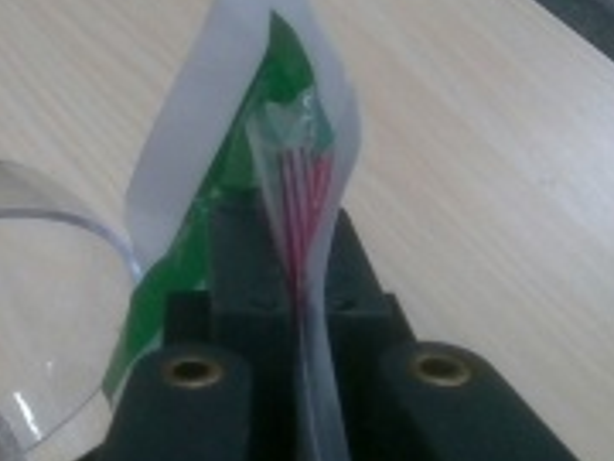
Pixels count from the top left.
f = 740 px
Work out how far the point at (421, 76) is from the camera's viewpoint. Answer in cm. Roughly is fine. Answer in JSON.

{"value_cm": 41}

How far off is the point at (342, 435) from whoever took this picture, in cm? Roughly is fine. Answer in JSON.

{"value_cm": 8}

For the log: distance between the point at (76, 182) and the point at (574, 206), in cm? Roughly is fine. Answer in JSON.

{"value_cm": 24}

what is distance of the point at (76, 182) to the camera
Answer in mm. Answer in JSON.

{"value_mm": 319}

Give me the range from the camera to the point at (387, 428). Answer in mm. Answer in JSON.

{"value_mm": 69}

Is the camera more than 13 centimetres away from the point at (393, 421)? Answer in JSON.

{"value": false}

